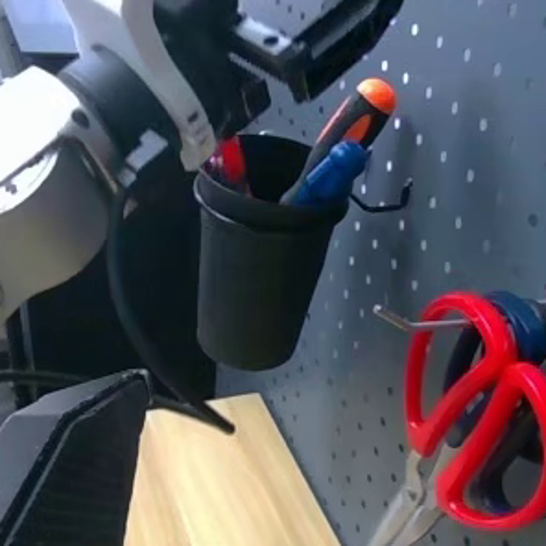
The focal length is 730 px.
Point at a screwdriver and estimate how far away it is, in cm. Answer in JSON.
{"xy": [358, 120], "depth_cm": 35.2}
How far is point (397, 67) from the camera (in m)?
0.365
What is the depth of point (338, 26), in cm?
26.7
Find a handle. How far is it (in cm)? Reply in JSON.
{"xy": [522, 382], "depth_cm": 23.8}
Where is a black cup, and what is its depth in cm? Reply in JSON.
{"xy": [264, 249], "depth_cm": 36.4}
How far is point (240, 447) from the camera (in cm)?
59.3
